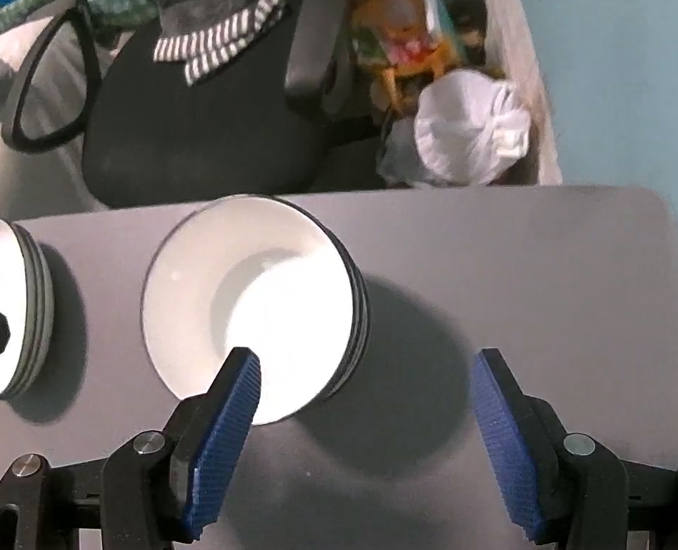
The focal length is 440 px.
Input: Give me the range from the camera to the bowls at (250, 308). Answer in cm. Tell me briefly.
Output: Somewhere near 25 cm.
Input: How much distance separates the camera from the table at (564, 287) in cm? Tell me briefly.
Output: Estimated at 25 cm.
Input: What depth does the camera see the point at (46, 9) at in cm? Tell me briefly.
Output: Maybe 104 cm.
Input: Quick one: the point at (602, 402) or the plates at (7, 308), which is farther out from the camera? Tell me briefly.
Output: The plates at (7, 308).
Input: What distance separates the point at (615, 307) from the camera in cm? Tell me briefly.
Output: About 24 cm.
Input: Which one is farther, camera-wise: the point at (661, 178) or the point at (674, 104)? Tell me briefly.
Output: The point at (661, 178), I'd say.
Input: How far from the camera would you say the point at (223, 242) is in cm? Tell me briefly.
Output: Somewhere near 23 cm.
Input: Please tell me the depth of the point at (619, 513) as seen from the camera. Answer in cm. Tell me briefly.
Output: Its depth is about 6 cm.
